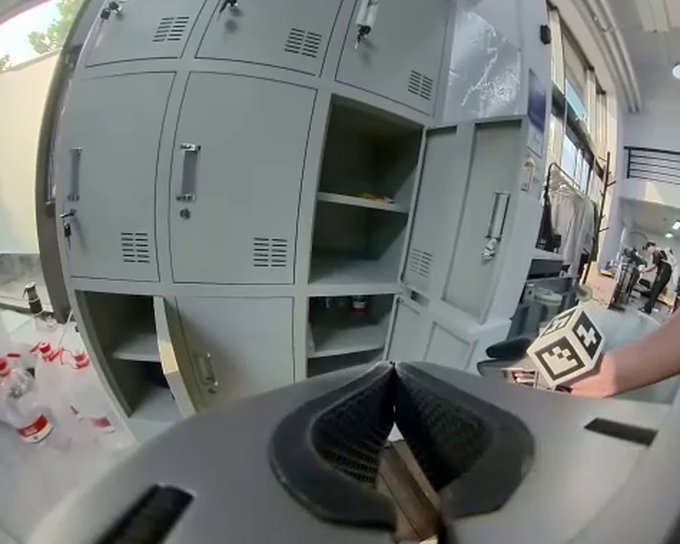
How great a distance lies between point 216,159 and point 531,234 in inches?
37.97

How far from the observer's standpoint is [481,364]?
30.7cm

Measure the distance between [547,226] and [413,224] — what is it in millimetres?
1629

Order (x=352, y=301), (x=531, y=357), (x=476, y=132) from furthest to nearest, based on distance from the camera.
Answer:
(x=352, y=301) → (x=476, y=132) → (x=531, y=357)

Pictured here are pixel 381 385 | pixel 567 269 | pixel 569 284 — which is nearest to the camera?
pixel 381 385

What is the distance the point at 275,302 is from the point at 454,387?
0.467m

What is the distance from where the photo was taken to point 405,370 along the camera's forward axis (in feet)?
0.314

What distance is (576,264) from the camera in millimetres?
1351

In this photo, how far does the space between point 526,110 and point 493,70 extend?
102.8 centimetres

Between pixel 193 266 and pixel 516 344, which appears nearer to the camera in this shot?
pixel 516 344

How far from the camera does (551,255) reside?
3.108ft

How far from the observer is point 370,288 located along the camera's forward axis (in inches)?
21.96

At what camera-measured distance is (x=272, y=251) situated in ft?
1.507

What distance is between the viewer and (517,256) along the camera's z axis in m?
0.600

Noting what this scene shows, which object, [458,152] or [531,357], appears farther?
[458,152]

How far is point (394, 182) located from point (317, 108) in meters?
0.387

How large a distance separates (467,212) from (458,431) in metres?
0.437

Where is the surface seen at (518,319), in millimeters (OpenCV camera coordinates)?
(866, 254, 827)

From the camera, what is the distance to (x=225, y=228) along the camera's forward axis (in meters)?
0.419

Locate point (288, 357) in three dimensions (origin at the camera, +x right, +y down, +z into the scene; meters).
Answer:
(-0.138, 0.220, 0.554)

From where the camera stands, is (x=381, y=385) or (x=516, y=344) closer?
(x=381, y=385)

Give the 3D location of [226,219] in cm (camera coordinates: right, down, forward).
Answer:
(-22.7, -10.0, 41.5)

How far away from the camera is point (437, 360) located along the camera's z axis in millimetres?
490
